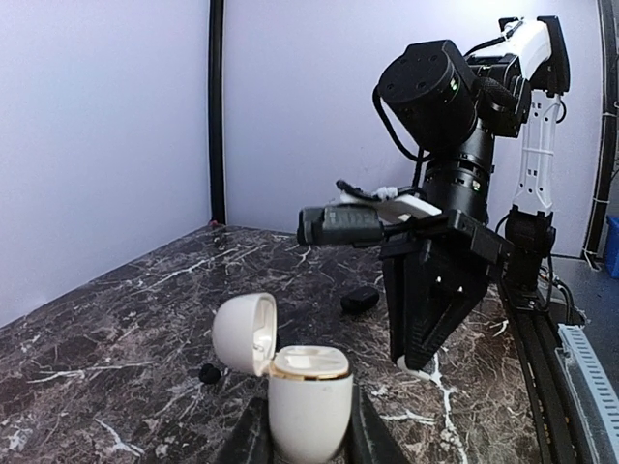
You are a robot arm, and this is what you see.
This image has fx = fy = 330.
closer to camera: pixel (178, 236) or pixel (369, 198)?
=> pixel (369, 198)
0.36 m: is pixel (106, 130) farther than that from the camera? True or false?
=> true
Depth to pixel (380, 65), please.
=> ~0.689 m
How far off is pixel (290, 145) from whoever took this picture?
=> ~0.835 m
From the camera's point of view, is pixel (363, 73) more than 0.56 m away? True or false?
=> true
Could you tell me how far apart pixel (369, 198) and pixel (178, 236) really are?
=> ~0.711 m
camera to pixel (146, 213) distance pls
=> ~0.705 m
